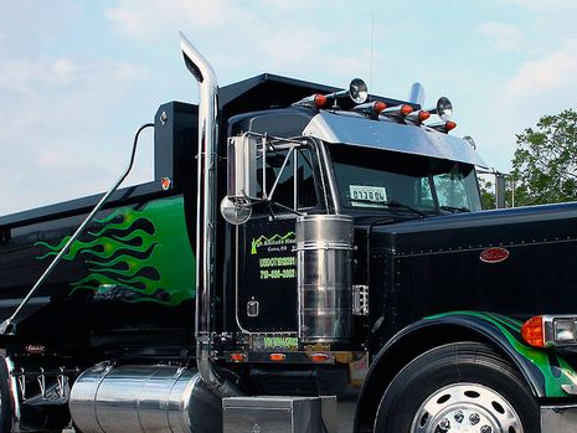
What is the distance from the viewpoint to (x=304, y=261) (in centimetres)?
739

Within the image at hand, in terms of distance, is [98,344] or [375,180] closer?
[375,180]

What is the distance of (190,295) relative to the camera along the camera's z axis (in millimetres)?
8960

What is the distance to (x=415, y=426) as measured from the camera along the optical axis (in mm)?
6499

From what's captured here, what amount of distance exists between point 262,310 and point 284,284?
0.33 meters

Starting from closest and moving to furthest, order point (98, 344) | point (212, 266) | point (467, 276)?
point (467, 276), point (212, 266), point (98, 344)

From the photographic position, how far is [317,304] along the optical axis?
24.0ft

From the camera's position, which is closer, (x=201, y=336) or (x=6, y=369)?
(x=201, y=336)

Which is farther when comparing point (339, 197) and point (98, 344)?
point (98, 344)

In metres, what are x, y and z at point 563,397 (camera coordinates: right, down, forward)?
(1.65, 1.09, 6.15)

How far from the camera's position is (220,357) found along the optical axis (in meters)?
8.28

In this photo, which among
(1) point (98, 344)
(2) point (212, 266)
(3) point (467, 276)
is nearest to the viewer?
(3) point (467, 276)

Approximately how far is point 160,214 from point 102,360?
209 centimetres

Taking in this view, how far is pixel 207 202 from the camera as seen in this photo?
27.3 feet

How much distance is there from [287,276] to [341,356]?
30.6 inches

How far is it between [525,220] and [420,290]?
94 centimetres

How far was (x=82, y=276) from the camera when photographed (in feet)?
34.5

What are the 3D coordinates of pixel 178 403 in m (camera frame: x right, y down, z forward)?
(-0.89, 1.52, 8.43)

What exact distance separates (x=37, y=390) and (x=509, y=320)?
597 centimetres

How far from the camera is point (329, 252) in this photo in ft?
24.0

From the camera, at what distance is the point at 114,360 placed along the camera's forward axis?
10086mm

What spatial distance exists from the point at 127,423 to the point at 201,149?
8.26 feet

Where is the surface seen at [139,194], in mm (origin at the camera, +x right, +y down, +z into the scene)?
(-1342, -201, 9469)
